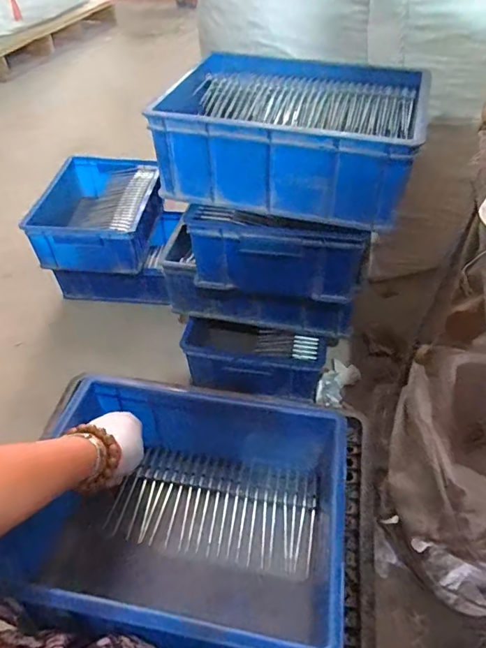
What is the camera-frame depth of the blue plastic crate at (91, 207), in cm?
119.8
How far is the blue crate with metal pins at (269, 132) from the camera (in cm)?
77.5
